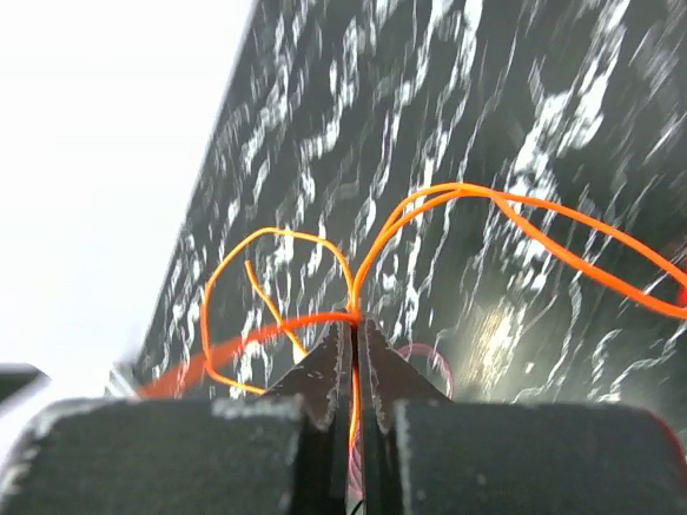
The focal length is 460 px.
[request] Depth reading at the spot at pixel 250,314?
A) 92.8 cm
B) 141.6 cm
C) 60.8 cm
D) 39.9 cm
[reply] C) 60.8 cm
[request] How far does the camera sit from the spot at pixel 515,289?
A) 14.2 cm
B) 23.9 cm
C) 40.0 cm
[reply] C) 40.0 cm
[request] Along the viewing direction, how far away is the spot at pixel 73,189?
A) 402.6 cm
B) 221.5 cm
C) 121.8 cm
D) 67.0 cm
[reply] D) 67.0 cm
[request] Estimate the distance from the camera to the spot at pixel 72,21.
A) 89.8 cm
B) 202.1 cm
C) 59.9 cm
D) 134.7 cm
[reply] C) 59.9 cm
